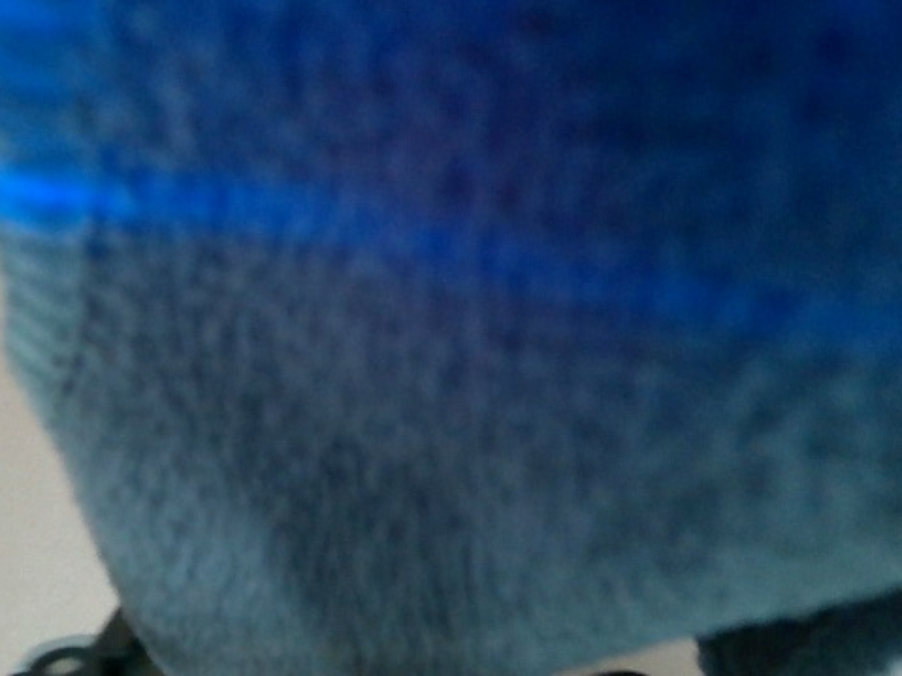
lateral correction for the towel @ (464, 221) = right
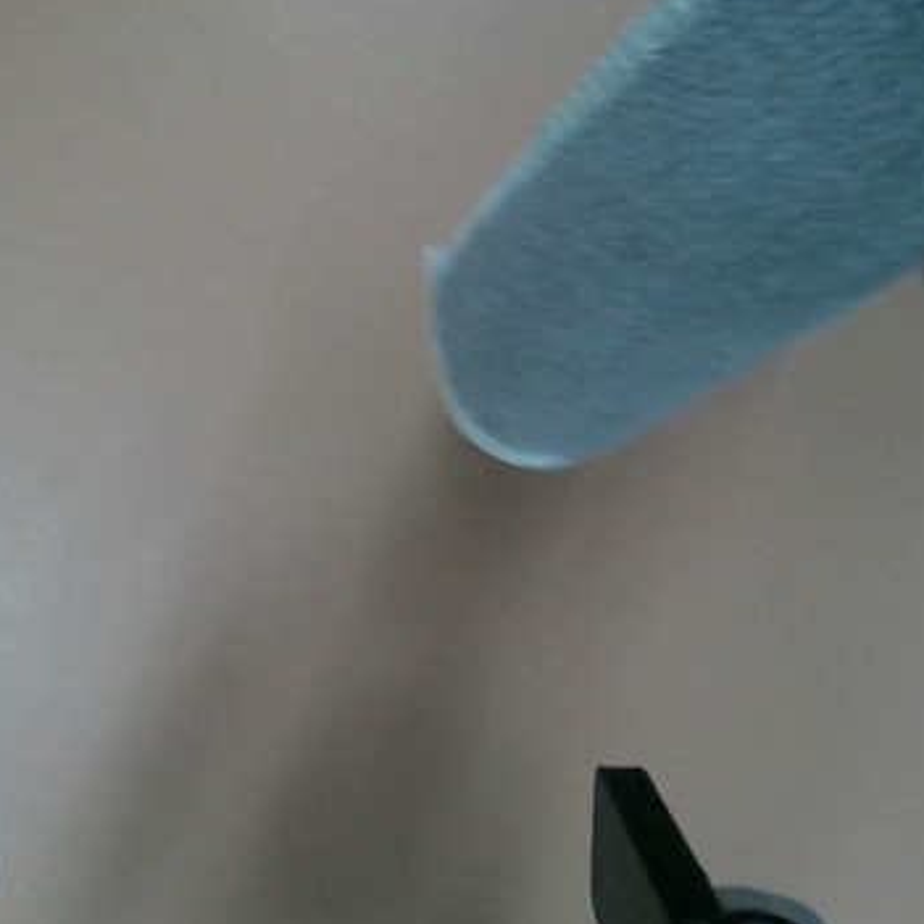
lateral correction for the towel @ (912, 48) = right
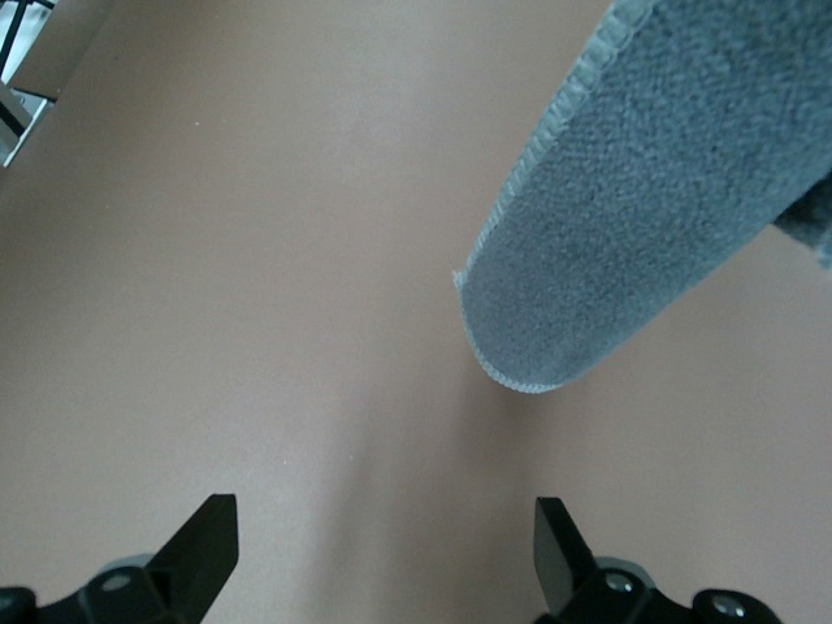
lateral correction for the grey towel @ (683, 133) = right
